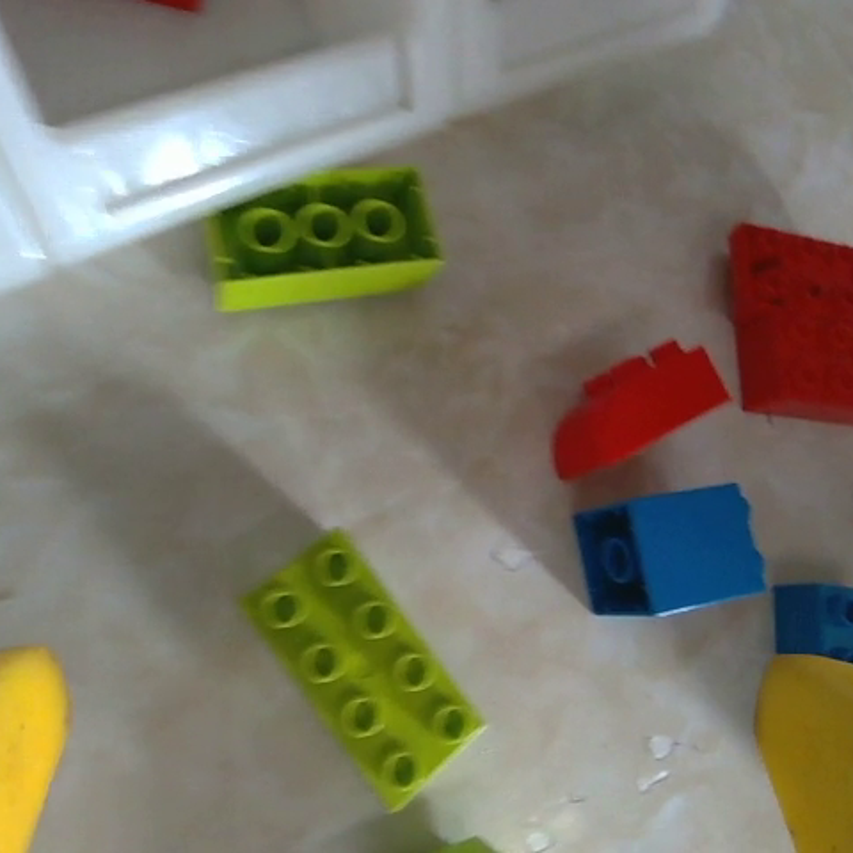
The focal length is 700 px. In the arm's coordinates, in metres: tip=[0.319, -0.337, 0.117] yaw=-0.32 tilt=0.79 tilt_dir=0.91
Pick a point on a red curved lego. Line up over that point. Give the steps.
Red curved lego: at (644, 398)
Going straight down, the gripper lands at: (304, 662)
Error right in the image: about 0.091 m
Error up in the image: about 0.071 m
Image right, in the arm's axes = (cos(yaw), sin(yaw)) = (cos(-0.32), sin(-0.32)) = (0.949, -0.315)
Image up, in the arm's axes = (-sin(yaw), cos(yaw)) = (0.315, 0.949)
Move = error right * image right + error up * image up = 0.091 * (0.949, -0.315) + 0.071 * (0.315, 0.949) = (0.109, 0.039) m
Goal = tip + move = (0.319, -0.337) + (0.109, 0.039) = (0.428, -0.298) m
Length of the move = sqrt(0.109^2 + 0.039^2) = 0.116 m
Already lined up (within 0.02 m)? 0.116 >= 0.02, so no
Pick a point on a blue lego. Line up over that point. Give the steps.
Blue lego: at (672, 551)
Going straight down, the gripper lands at: (304, 662)
Error right in the image: about 0.097 m
Error up in the image: about 0.028 m
Image right, in the arm's axes = (cos(yaw), sin(yaw)) = (cos(-0.32), sin(-0.32)) = (0.949, -0.315)
Image up, in the arm's axes = (-sin(yaw), cos(yaw)) = (0.315, 0.949)
Move = error right * image right + error up * image up = 0.097 * (0.949, -0.315) + 0.028 * (0.315, 0.949) = (0.101, -0.004) m
Goal = tip + move = (0.319, -0.337) + (0.101, -0.004) = (0.420, -0.341) m
Length of the move = sqrt(0.101^2 + (-0.004)^2) = 0.101 m
Already lined up (within 0.02 m)? 0.101 >= 0.02, so no
